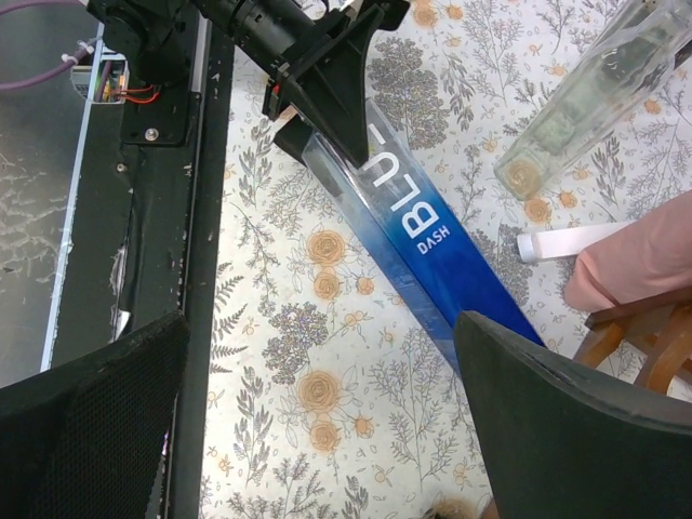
> Between the spot at pixel [488, 393] and the spot at pixel [603, 436], which is further from where the shot was taken? Answer in a sentence.
Of the two, the spot at pixel [603, 436] and the spot at pixel [488, 393], the farther is the spot at pixel [488, 393].
> Give the depth of the spot at pixel [393, 487] relative to the camera. Give it in centimeters. Answer in a sentence.
From where the picture was taken, the spot at pixel [393, 487] is about 43.8 centimeters away.
> Is the spot at pixel [66, 426] located more distant from the camera compared to the spot at pixel [168, 107]?
no
> Report the depth value at the spot at pixel [191, 36]. Give it in centimeters. Answer in a sentence.
The estimated depth of the spot at pixel [191, 36] from the camera is 54.9 centimeters.
> From the camera, how far is the spot at pixel [444, 431] in centimeters? Answer in a sentence.
Along the camera's viewing axis, the spot at pixel [444, 431] is 45.5 centimeters out.
> What's the distance between the spot at pixel [444, 431] and the spot at pixel [603, 436] in centimeters? Answer in a sentence.
As the crow flies, the spot at pixel [444, 431] to the spot at pixel [603, 436] is 41.1 centimeters.
